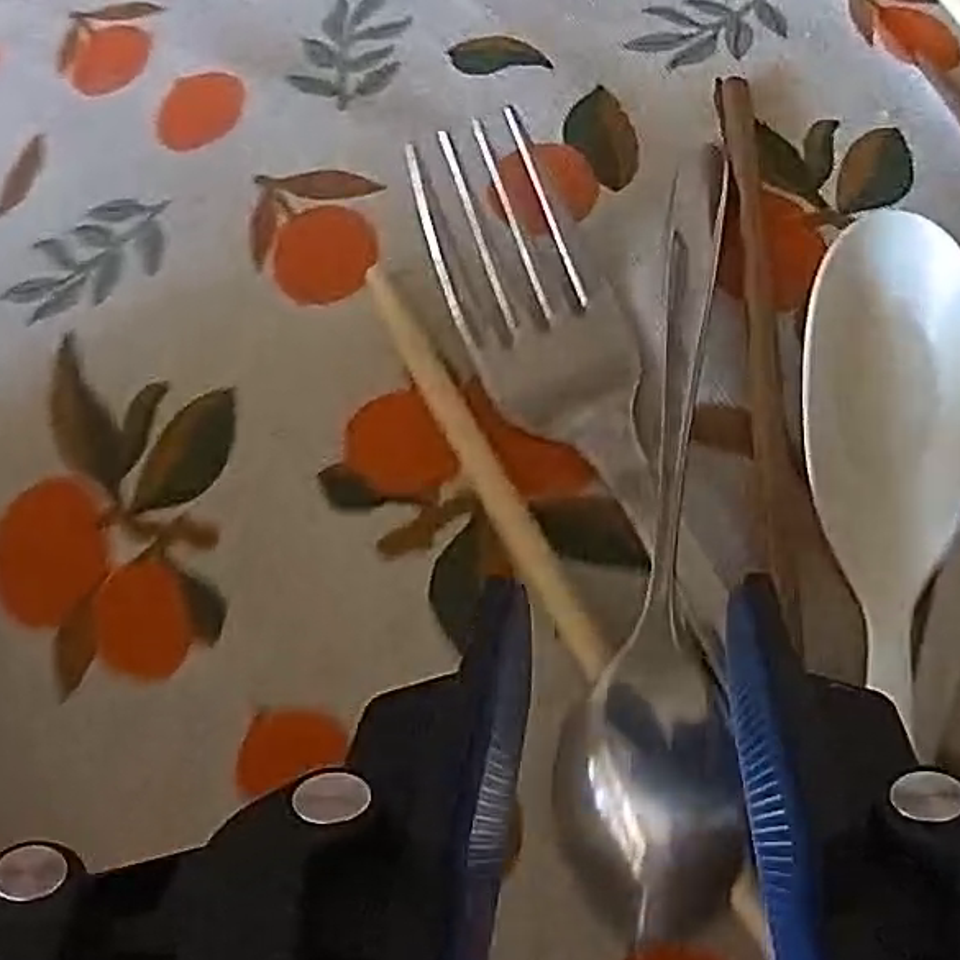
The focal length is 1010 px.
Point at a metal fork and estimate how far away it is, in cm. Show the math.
Location: (547, 330)
Endpoints: (475, 365), (615, 291)
Span in pixels = √((615 - 475)² + (365 - 291)²) = 158 px
Actual span ≈ 2.8 cm
Distance from the camera = focal length × actual span / span in pixels = 1010 × 2.8 / 158 = 17.9 cm
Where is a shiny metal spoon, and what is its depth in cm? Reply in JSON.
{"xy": [647, 790], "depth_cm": 13.5}
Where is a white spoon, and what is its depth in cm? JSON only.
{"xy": [893, 315], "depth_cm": 16.5}
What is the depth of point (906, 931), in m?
0.068
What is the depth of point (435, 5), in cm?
21.4
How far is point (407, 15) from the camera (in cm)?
21.3
